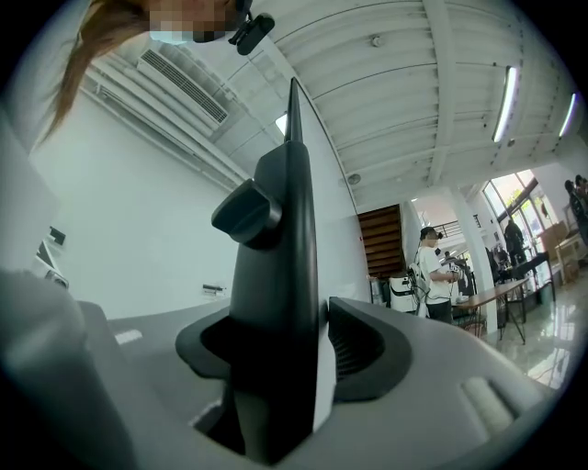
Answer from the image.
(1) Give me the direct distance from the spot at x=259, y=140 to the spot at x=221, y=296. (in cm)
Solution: 198.3 centimetres.
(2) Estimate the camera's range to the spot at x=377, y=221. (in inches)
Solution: 110.9 inches.
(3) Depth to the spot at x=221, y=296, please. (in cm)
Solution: 146.6 centimetres.
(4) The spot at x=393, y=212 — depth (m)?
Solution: 2.659 metres.
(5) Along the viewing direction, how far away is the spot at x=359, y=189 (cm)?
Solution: 234.7 centimetres.
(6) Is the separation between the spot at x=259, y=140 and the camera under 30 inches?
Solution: No.
